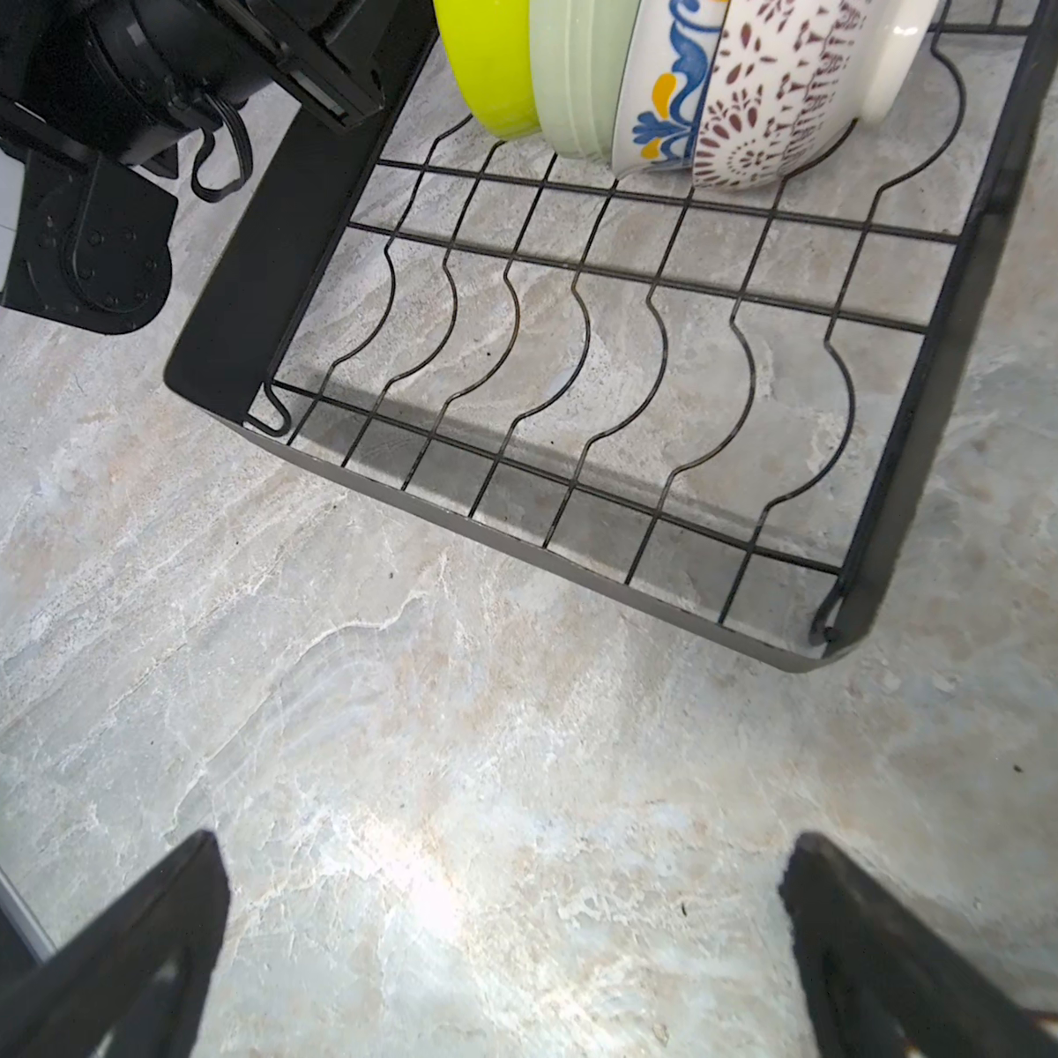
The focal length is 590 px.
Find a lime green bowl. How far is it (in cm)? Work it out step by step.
Location: (492, 63)
Endpoints: (452, 71), (529, 65)
Span in pixels = √((529 − 452)² + (71 − 65)²) = 77 px
Actual span ≈ 3.0 cm
Depth = focal length × actual span ÷ span in pixels = 590 × 3.0 ÷ 77 = 23.0 cm
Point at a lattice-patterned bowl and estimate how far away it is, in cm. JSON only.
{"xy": [773, 100], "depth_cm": 20.2}
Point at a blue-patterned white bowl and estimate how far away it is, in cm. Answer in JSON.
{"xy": [664, 118], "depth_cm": 21.0}
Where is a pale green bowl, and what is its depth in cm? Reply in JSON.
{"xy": [572, 82], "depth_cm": 21.2}
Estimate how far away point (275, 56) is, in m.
0.23
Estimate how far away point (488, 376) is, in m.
0.29
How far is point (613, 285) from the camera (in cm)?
28.0
